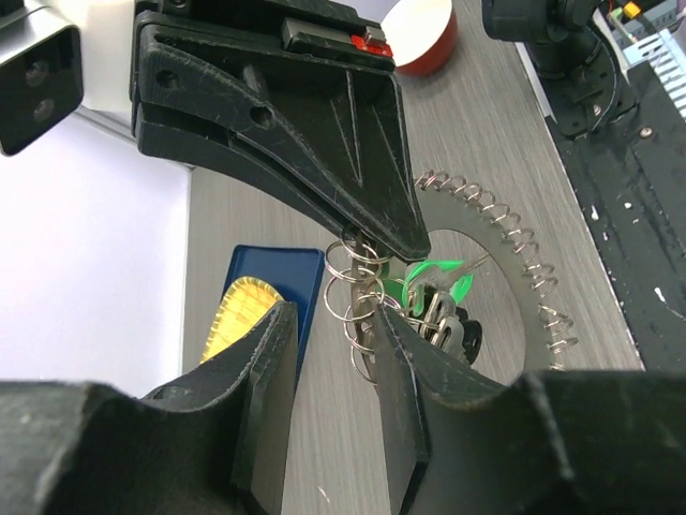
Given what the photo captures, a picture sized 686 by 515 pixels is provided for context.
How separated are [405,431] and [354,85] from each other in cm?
14.0

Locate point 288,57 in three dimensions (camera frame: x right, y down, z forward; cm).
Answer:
(-2.0, -7.4, 15.4)

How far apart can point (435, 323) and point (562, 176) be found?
0.347 m

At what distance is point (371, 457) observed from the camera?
493 mm

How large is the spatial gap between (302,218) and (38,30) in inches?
21.69

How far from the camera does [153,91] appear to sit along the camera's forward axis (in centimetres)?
14.2

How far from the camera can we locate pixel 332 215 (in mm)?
172

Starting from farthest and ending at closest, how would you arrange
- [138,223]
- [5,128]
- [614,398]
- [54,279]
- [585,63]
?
[138,223], [54,279], [585,63], [5,128], [614,398]

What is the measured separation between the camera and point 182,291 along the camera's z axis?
858mm

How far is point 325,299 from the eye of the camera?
59.1cm

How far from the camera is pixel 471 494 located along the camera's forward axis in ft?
0.171

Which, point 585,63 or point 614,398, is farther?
point 585,63

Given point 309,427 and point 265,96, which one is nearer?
point 265,96

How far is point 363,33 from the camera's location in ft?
0.573

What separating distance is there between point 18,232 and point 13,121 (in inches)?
27.04

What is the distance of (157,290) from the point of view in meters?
0.837

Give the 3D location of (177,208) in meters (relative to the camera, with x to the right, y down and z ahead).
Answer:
(-0.375, -0.115, 0.945)

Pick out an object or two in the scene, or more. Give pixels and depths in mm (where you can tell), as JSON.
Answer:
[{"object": "red-and-white bowl", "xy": [422, 38], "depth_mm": 581}, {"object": "keys", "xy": [444, 315], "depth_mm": 179}, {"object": "keyring", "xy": [353, 294]}, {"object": "large flat grey ring", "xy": [505, 322]}]
